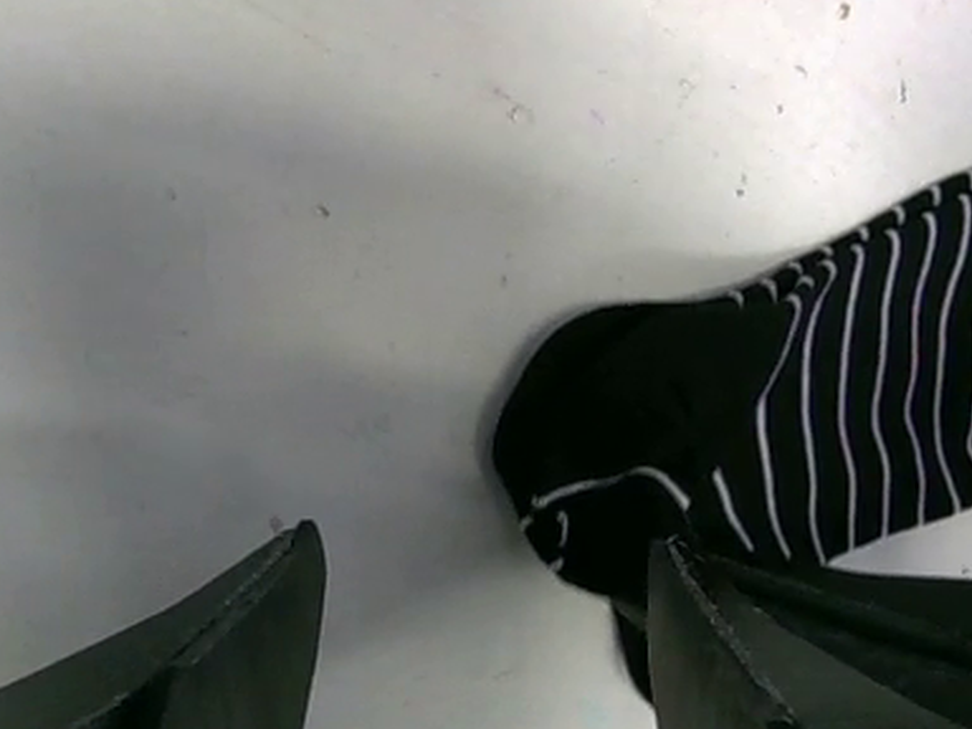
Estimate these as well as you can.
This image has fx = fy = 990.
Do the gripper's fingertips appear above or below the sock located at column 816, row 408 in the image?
below

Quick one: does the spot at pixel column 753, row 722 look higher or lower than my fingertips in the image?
lower

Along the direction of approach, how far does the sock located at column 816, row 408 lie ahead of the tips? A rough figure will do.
63 mm

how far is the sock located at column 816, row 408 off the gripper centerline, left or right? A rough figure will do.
69 mm to the right

